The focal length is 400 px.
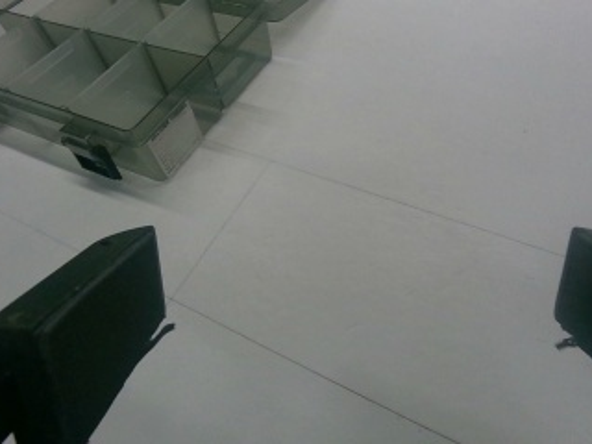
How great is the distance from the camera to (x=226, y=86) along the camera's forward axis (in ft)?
0.81

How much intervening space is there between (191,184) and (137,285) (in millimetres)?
154

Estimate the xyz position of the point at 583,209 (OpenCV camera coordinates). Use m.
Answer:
(0.140, -0.006, 0.187)

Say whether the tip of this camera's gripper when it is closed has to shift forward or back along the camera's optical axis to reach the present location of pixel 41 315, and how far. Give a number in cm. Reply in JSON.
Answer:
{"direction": "back", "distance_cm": 5.2}

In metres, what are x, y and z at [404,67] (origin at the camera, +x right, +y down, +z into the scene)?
(0.072, -0.102, 0.261)

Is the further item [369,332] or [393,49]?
[393,49]

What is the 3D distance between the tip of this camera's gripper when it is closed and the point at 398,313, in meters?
0.07

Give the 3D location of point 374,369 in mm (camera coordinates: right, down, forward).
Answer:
(32, 60, 161)

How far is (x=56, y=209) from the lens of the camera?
0.23 metres

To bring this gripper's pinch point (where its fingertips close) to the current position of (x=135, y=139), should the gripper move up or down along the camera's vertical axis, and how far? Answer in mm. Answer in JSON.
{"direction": "up", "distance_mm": 46}

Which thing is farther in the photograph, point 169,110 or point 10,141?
point 10,141

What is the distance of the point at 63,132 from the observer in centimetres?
21.5

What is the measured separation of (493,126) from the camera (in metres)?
0.22

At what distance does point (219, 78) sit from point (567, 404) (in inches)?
9.07

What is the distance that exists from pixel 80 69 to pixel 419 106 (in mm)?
216

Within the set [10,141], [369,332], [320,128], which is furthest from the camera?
[10,141]

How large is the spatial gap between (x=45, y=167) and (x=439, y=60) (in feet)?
0.85

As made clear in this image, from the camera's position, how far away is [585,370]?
149 millimetres

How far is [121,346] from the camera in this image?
0.08 metres

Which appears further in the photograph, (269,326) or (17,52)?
(17,52)

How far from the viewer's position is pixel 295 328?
0.18 m

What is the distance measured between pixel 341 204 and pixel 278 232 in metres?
0.04

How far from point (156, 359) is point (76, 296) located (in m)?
0.12

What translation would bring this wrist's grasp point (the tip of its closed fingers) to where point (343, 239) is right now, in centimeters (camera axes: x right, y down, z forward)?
(0.8, 0.2, 8.5)

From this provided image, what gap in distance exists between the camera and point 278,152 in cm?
23.4

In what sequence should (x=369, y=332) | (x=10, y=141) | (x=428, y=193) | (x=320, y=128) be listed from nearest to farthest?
(x=369, y=332), (x=428, y=193), (x=320, y=128), (x=10, y=141)

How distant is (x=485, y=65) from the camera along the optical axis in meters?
0.25
